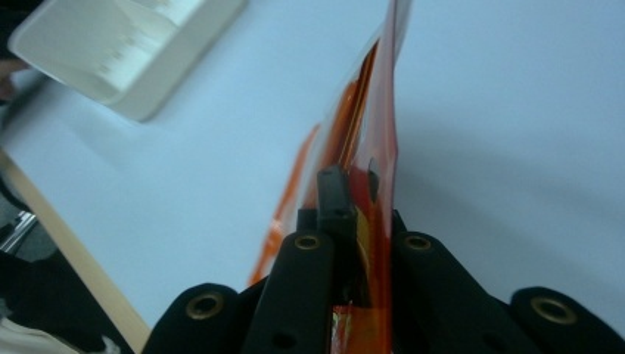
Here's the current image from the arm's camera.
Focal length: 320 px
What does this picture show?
A black gripper holds a shiny orange and clear plastic packet above a white tabletop, with a white tray near the table's edge.
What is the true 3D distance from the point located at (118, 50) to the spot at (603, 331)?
Somewhere around 0.521 m.
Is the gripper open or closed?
It is closed on a plastic packet.
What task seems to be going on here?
The gripper seems to be picking up or moving a plastic packet.
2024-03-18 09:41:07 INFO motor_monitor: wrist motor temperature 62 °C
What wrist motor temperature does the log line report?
The log line reports 62 °C.
